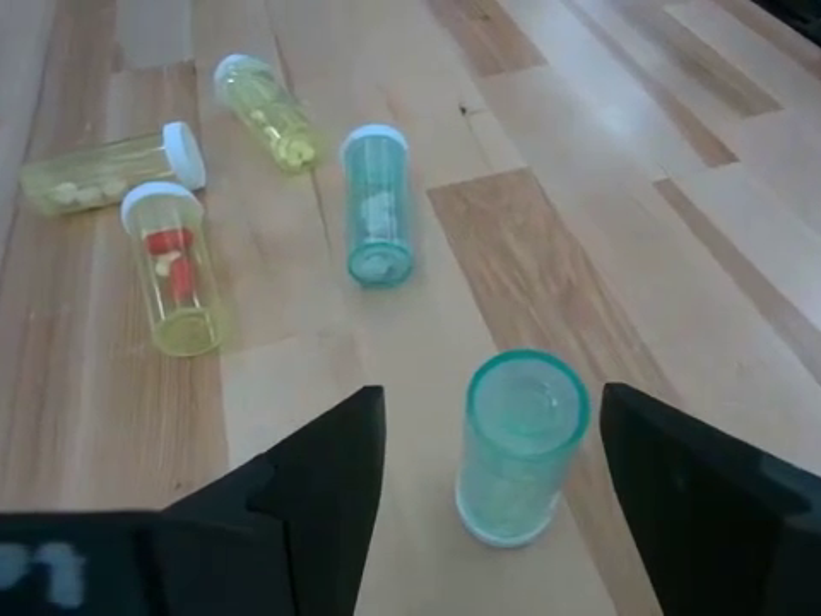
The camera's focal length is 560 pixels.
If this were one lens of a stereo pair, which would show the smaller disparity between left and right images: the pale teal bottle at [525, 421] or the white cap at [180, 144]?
the white cap
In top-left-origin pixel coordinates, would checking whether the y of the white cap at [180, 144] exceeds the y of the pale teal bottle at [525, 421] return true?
no
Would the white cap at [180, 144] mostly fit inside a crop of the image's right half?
no
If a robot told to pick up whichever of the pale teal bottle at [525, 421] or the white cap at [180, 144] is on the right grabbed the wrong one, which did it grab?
the white cap
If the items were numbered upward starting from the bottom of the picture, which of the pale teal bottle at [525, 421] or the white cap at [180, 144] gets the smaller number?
the pale teal bottle
